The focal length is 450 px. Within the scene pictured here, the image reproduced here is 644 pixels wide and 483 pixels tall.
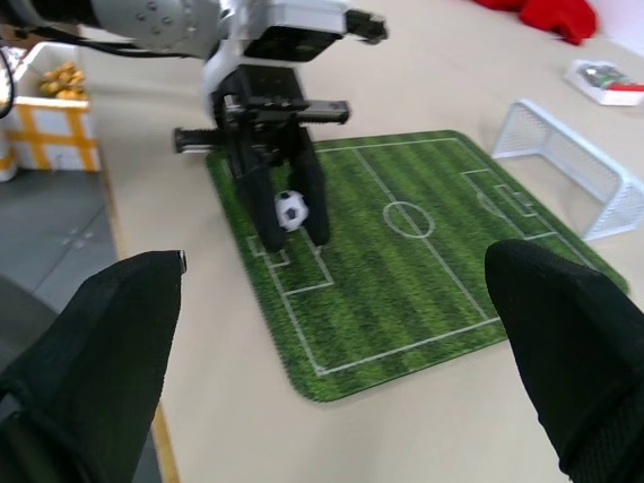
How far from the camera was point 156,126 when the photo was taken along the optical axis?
332 mm

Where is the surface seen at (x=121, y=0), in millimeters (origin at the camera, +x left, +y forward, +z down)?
(125, 272, -150)

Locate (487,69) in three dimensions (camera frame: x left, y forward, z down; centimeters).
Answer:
(-20.1, 53.8, -20.9)

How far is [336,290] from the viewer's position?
0.246 meters

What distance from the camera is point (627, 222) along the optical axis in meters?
0.325

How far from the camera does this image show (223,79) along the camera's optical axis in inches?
10.08

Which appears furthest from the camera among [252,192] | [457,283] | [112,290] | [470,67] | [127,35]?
[470,67]

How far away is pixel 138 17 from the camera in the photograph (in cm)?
28.0

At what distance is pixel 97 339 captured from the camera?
0.210 feet

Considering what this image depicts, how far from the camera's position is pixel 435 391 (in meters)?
0.211

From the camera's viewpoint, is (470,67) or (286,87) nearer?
(286,87)

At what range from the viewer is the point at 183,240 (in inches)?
10.05

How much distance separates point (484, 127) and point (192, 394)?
1.174 ft

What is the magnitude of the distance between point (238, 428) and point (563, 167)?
0.349 metres

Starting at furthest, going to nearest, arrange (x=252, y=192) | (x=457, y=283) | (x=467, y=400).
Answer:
(x=457, y=283), (x=252, y=192), (x=467, y=400)

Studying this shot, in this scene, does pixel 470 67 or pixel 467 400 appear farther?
pixel 470 67

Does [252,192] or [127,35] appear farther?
[127,35]

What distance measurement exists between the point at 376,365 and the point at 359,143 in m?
0.203

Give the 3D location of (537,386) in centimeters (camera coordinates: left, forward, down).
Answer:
(-4.0, 8.3, 2.7)

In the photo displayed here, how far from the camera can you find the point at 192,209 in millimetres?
275

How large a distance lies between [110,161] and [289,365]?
0.189 m

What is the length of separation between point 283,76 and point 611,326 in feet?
0.742

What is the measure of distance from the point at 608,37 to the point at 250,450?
0.882 meters
